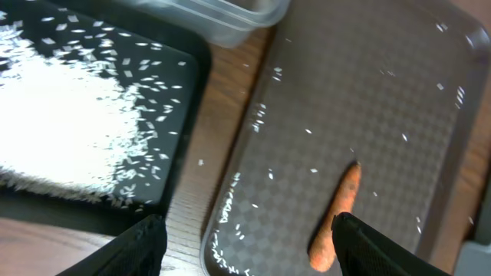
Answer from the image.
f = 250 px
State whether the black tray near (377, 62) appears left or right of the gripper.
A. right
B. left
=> A.
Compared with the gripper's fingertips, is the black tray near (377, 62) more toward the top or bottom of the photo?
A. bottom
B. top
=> B.
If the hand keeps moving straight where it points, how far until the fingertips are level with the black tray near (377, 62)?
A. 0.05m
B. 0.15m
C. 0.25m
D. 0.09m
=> C.
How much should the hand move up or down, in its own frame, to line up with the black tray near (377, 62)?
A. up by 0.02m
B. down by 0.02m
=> A.
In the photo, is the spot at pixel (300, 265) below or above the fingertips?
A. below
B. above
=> A.
